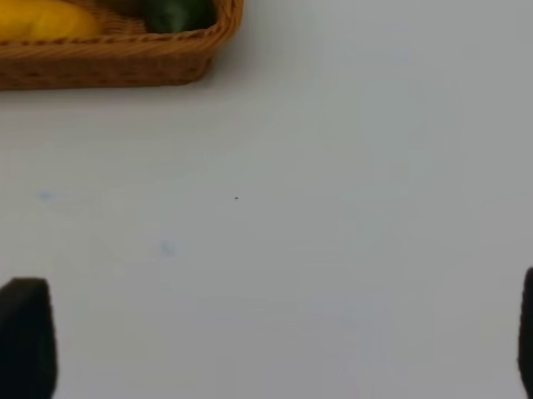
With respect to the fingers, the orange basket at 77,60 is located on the left.
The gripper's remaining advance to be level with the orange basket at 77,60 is 36 centimeters.
